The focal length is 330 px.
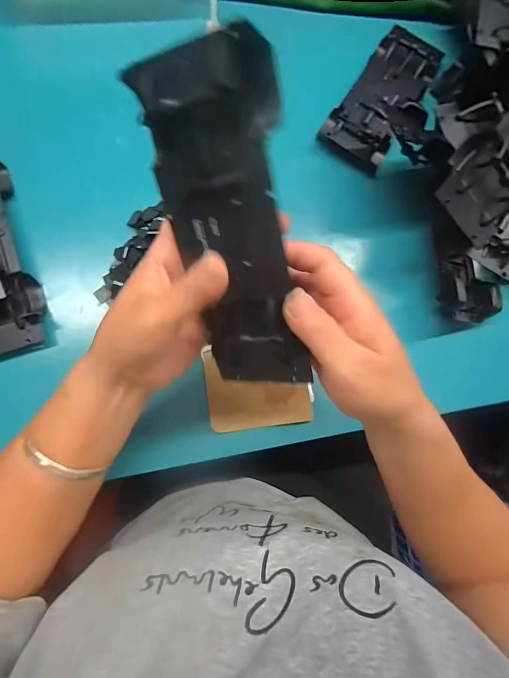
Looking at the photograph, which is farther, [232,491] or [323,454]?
[323,454]

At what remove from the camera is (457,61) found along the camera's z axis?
1.326ft

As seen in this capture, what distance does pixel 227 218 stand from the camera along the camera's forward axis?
18.7 centimetres

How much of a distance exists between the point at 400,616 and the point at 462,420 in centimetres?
64.9

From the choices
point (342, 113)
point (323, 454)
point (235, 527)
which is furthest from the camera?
point (323, 454)

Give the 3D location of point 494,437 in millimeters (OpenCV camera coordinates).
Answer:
(506, 207, 699)

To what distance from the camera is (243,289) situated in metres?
0.203

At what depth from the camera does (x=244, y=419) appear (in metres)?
0.317

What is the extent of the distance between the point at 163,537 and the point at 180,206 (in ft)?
0.771

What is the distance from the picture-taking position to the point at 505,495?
68.8 cm

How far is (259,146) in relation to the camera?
0.532ft

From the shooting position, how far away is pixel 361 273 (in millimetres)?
416

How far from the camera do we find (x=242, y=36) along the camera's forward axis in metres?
0.148

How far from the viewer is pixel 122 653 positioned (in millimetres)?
174

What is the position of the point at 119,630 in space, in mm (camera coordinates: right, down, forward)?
(-75, 160, 183)

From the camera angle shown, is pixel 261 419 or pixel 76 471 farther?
pixel 261 419

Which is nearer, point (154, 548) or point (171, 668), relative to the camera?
point (171, 668)

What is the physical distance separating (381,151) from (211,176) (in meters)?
0.293

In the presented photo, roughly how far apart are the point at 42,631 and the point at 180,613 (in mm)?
93

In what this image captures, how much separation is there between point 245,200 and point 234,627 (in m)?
0.246

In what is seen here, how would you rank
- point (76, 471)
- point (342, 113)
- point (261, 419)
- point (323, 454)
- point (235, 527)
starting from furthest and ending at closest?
point (323, 454)
point (342, 113)
point (261, 419)
point (235, 527)
point (76, 471)

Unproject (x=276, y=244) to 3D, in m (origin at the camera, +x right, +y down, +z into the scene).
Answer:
(0.012, -0.053, 0.186)
